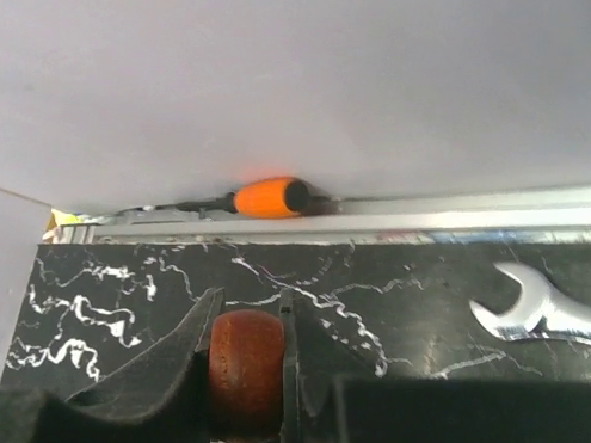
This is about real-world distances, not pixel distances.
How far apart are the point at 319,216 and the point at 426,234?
3.26 inches

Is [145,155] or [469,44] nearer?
[469,44]

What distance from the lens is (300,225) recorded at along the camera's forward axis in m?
0.33

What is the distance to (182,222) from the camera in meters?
0.43

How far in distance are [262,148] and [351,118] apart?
0.235ft

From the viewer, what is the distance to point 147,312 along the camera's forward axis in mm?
396

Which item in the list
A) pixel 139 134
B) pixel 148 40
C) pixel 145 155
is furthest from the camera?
pixel 145 155

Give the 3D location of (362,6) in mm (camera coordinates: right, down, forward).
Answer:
(23, -73, 179)

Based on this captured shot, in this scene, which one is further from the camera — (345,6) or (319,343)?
(345,6)

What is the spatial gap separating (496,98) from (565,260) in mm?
75

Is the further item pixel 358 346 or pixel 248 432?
pixel 358 346

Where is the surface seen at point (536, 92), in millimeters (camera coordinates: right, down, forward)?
(94, -50, 207)

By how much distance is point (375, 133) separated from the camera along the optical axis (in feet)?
0.86

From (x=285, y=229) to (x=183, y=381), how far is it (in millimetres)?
261

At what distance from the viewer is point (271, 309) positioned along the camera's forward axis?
316 mm

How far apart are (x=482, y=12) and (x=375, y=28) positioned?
1.43 inches

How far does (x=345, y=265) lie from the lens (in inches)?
11.53

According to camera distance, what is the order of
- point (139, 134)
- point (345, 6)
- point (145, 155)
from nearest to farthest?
point (345, 6)
point (139, 134)
point (145, 155)

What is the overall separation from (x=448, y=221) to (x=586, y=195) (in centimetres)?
6.5

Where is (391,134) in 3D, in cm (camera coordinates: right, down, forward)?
(4.7, -4.3, 26.0)

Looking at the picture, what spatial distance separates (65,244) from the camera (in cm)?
52.1

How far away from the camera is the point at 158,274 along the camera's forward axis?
1.321 ft

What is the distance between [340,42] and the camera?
0.20 meters
